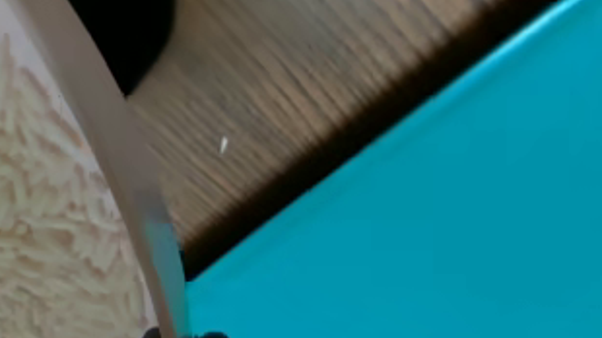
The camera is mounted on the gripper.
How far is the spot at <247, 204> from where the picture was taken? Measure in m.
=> 0.223
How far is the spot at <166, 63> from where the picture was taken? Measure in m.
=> 0.191
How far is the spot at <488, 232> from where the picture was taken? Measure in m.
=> 0.242
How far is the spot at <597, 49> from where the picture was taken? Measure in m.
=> 0.210
